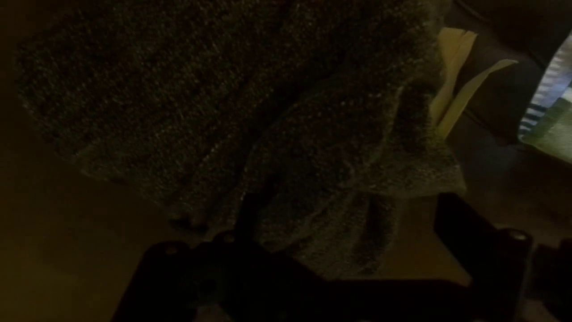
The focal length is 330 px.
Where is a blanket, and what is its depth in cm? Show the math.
Position in the image: (214, 99)
Endpoints: (48, 139), (441, 139)
Span in pixels = 441 - 48 = 393 px
Physical span ≈ 25.6 cm
Depth = focal length * physical span / span in pixels = 330 * 25.6 / 393 = 21.5 cm
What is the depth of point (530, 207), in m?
0.545
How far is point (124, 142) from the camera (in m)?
0.211
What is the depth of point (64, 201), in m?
0.277
